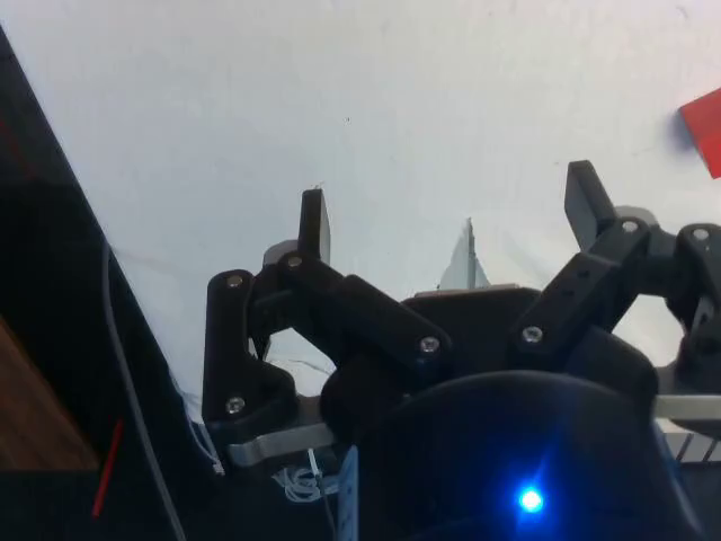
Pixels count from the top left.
[request] Which one's further back, the surface at (130, 344) or the surface at (89, 45)?
[reply] the surface at (130, 344)
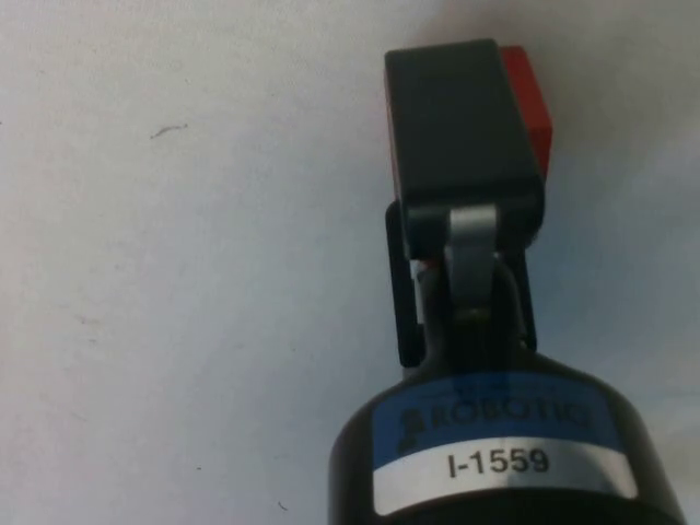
[request] Which one's further back, the surface at (295, 233) or the surface at (148, 34)?
[reply] the surface at (295, 233)
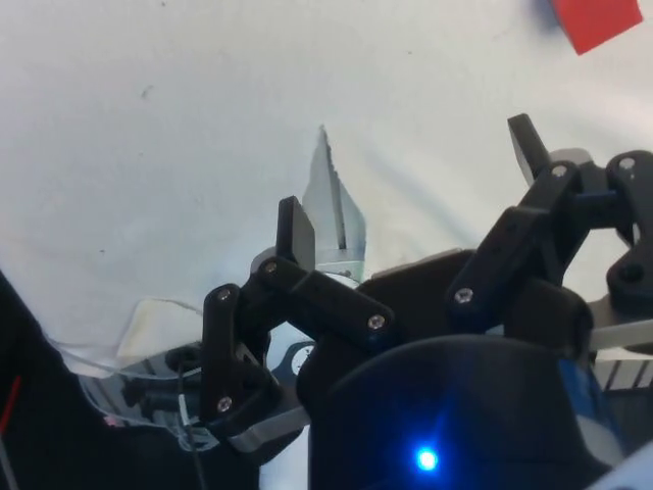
[request] Which one's further back, the surface at (424, 78) or the cube located at (598, 21)?
[reply] the surface at (424, 78)
